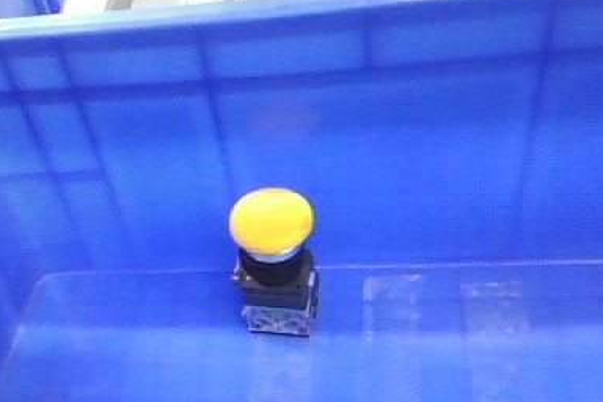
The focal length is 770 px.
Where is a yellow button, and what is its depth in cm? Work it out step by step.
Pixel: (270, 220)
Endpoints: (230, 222), (313, 222)
Size in pixels = 313 - 230 = 83 px
Physical size ~ 3.8 cm
Depth = focal length * physical size / size in pixels = 770 * 3.8 / 83 = 35.3 cm
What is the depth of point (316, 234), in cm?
41.2
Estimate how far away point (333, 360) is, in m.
0.394
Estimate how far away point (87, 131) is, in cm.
37.9
